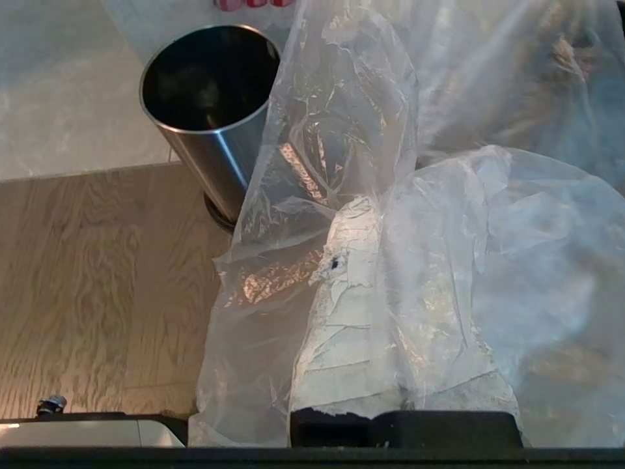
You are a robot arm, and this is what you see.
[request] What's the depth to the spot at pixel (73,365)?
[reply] about 0.745 meters
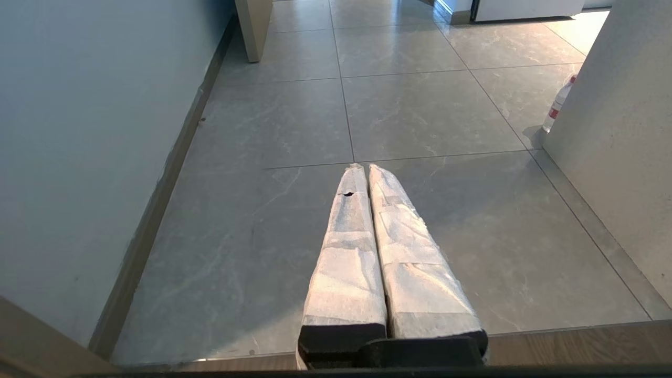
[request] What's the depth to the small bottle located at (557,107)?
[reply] about 1.153 meters
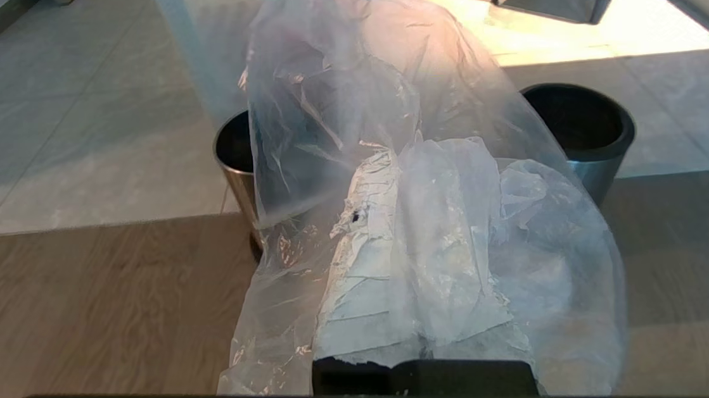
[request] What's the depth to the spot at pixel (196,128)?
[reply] about 1.248 meters
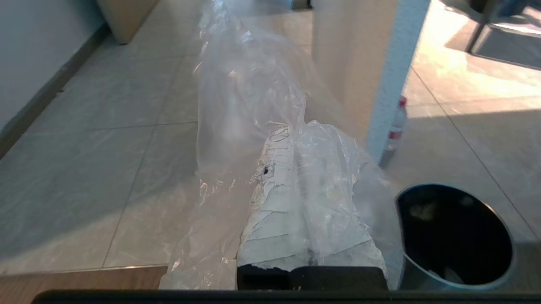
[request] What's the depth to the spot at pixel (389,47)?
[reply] about 0.332 meters
